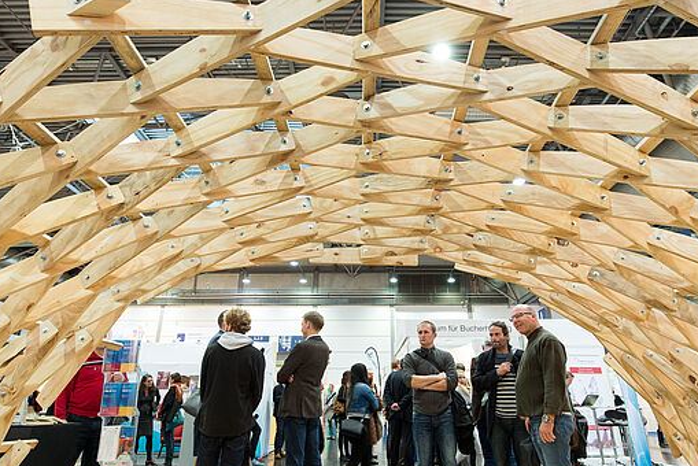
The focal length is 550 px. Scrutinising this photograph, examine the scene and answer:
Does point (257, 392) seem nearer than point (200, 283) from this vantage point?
Yes

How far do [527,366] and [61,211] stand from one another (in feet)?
12.3

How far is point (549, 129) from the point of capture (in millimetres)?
3418

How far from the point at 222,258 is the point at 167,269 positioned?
2.01 ft

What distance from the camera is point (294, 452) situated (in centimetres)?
478

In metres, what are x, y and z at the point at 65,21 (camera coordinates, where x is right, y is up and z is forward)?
(-1.15, 0.86, 2.22)

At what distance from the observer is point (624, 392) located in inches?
300

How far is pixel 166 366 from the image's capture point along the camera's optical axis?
11539 millimetres

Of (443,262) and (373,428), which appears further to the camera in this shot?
(443,262)

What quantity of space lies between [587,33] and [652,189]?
3219mm

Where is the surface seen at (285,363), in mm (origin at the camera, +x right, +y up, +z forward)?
(-571, -1186, 4959)

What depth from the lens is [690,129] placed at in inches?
118

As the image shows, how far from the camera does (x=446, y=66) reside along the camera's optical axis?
3083 mm

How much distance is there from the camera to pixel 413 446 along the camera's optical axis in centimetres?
810

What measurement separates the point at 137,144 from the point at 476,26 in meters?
2.33

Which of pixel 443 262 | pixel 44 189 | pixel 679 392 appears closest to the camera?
pixel 44 189

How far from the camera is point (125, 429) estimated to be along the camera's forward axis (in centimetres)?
679

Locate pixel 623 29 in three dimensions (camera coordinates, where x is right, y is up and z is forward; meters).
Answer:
(3.35, 2.49, 6.60)

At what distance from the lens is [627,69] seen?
263 cm

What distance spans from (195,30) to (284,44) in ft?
1.84

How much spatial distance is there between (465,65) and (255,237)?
3.37m

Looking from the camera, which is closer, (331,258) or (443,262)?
(331,258)

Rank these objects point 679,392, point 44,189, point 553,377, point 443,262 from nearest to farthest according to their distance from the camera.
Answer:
point 44,189, point 553,377, point 679,392, point 443,262
